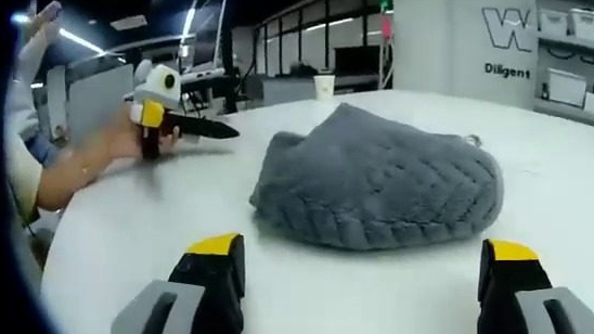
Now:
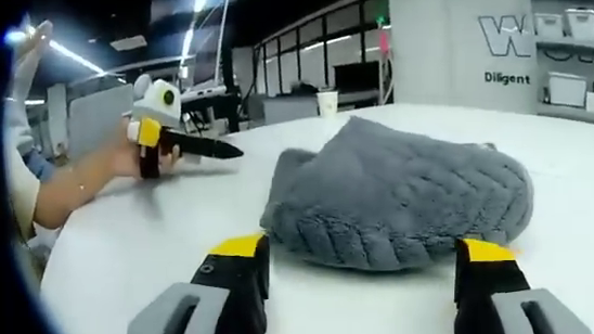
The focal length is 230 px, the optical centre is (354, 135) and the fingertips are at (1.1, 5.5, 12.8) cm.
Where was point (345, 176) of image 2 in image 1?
[327, 160]
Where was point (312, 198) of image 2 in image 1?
[296, 180]
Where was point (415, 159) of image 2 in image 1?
[393, 149]
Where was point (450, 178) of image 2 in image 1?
[423, 169]
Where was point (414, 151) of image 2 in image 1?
[393, 140]
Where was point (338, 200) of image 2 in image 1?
[319, 182]
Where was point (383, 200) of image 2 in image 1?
[358, 184]
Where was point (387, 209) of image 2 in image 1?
[361, 193]
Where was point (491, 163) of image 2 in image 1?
[464, 157]
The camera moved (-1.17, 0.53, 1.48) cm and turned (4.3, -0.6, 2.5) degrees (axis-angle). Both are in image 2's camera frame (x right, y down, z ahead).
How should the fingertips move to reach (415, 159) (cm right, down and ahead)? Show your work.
In image 1: (393, 149)
Lens distortion: too large to triangulate
Depth ≈ 17.4 cm
Right of the camera ≈ 4.8 cm
Down from the camera ≈ 1.9 cm
From the fingertips = (right, down, depth) - fingertips = (4.8, 1.9, 17.4) - (1.1, 5.5, 12.8) = (3.7, -3.6, 4.6) cm
Would the fingertips close on that exact spot? no
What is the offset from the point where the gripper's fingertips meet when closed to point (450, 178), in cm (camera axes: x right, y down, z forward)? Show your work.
In image 1: (423, 169)
Lens distortion: too large to triangulate
Depth ≈ 14.3 cm
Right of the camera ≈ 6.4 cm
Down from the camera ≈ 2.9 cm
From the fingertips = (right, down, depth) - fingertips = (6.4, 2.9, 14.3) - (1.1, 5.5, 12.8) = (5.3, -2.6, 1.5) cm
Would the fingertips close on that exact spot? no
